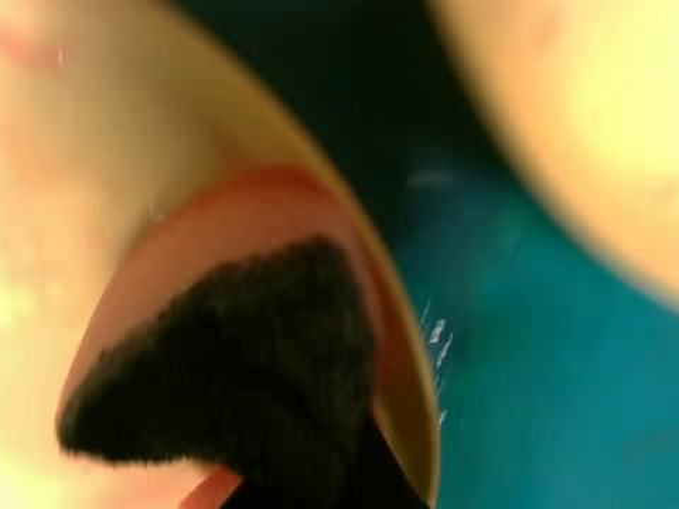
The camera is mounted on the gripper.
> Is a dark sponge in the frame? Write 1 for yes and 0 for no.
1
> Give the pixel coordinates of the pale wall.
Not visible.
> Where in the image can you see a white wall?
Not in the image.
